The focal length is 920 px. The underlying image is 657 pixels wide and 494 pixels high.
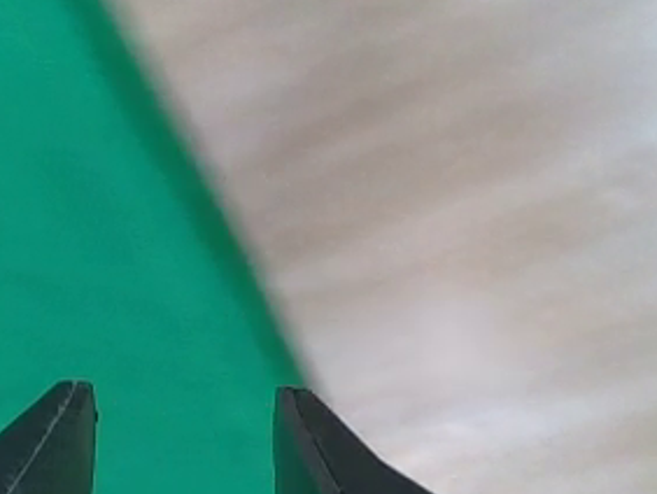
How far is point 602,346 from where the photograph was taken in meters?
0.20

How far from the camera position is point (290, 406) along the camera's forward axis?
12.8cm

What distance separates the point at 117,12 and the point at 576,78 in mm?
97

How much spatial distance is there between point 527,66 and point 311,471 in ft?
0.38

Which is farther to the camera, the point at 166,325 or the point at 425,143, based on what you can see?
the point at 166,325

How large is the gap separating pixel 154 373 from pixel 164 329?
0.01 meters

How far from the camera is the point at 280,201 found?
8.15 inches

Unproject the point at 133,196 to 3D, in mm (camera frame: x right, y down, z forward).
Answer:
(-46, -12, 212)

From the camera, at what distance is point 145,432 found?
0.23 metres

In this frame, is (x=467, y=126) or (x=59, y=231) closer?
(x=467, y=126)

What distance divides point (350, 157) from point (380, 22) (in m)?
0.03

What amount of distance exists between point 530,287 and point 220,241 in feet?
0.23

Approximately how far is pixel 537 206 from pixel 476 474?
0.215 ft

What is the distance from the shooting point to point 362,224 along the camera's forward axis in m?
0.20

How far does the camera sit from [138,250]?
0.706ft

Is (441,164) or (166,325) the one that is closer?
(441,164)

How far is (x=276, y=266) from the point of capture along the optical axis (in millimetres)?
212

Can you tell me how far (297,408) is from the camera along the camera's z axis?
0.13 m

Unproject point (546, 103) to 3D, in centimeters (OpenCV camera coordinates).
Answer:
(4.3, -2.8, 19.2)

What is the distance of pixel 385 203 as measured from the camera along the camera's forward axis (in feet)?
0.67

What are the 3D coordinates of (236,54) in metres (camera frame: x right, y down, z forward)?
(-0.020, -0.042, 0.199)
